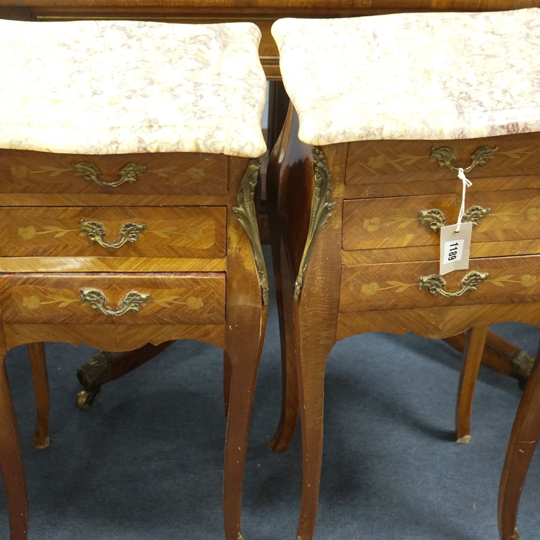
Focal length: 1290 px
**Question:** Guess the length of the auction tag.
**Answer:** About 0.06 m

**Question:** Please work out how wide the auction tag is.
**Answer:** About 0.04 m

**Question:** How far does the camera sit from the auction tag?
**Answer:** About 1.43 m

